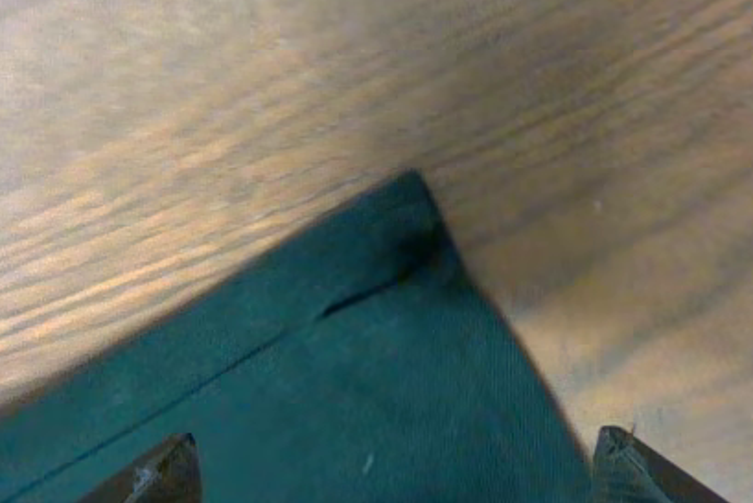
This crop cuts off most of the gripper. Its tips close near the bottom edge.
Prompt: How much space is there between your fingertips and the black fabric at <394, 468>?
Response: It measures 3.2 inches.

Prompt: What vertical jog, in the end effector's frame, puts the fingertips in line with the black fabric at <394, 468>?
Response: Move the gripper 2.2 inches down.

